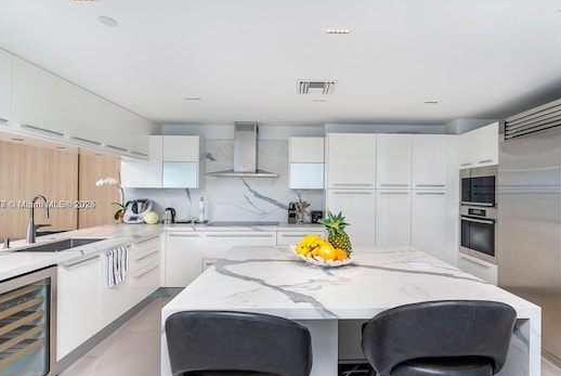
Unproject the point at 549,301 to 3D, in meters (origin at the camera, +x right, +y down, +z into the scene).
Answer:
(2.13, 0.90, 2.50)

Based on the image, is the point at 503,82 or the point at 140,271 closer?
the point at 503,82

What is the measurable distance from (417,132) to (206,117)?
287cm

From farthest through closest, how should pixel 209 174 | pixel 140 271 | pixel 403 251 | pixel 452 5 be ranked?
pixel 209 174 → pixel 140 271 → pixel 403 251 → pixel 452 5

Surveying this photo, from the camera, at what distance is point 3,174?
440 cm

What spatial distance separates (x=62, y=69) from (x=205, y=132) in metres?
2.29

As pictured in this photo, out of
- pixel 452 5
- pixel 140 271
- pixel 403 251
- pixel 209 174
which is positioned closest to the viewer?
pixel 452 5

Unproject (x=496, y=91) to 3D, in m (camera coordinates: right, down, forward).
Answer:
(2.01, -0.89, 3.08)

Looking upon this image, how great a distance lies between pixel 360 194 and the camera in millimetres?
4304

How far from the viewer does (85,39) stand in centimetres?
227

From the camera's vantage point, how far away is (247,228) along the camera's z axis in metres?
4.34

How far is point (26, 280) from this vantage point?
2.10 meters

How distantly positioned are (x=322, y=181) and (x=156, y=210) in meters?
2.40

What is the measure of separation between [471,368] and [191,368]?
0.98 m

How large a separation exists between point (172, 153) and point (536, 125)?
410 cm

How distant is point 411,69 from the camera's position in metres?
2.60

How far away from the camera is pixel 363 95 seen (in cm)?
332

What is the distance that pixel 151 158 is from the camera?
470 cm

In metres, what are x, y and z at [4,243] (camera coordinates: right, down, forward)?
(-2.02, 0.41, 2.63)

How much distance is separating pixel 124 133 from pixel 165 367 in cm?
324

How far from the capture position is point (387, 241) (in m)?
4.27

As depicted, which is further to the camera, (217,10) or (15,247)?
(15,247)

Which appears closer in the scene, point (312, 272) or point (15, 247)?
point (312, 272)
